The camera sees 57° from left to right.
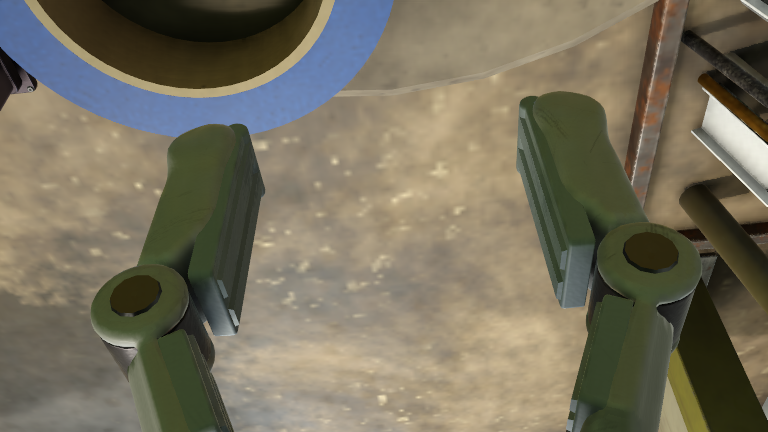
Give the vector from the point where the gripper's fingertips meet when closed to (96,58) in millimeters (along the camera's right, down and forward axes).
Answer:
(-79, -36, 75)

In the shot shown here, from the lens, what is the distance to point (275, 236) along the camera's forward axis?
1183mm

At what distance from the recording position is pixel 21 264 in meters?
1.21

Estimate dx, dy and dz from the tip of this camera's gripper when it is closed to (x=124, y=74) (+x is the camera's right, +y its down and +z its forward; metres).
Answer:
(-0.073, -0.032, 0.079)

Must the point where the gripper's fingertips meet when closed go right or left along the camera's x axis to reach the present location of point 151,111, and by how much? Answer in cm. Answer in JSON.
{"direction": "left", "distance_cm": 6.8}

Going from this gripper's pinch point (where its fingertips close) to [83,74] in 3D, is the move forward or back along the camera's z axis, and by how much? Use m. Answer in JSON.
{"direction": "forward", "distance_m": 0.079}

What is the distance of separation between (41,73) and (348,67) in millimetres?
85

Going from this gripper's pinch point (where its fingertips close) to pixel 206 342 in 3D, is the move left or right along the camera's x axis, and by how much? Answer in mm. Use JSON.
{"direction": "left", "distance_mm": 26}

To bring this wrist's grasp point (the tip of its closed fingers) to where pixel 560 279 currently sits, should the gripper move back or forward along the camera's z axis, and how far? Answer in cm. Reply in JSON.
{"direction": "back", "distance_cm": 1.8}

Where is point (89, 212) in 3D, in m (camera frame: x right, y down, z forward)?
(-0.466, -0.006, 1.130)

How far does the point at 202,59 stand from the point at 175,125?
22 mm

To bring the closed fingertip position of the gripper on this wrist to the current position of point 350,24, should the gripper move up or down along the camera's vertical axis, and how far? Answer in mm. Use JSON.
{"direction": "up", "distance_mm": 44}

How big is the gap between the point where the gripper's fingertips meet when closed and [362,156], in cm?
95.3

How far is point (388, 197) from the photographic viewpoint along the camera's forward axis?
3.707ft

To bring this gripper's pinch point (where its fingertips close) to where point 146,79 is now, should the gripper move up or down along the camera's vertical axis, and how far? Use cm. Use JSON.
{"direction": "up", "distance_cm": 3.1}

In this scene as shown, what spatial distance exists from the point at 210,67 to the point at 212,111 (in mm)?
14

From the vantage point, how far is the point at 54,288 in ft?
4.12

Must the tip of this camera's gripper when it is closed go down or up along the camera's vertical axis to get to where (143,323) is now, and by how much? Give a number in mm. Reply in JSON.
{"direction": "down", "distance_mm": 21}

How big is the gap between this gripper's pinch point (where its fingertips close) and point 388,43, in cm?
11.4

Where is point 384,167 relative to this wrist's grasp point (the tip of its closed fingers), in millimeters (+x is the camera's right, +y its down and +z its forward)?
(0, -67, 966)
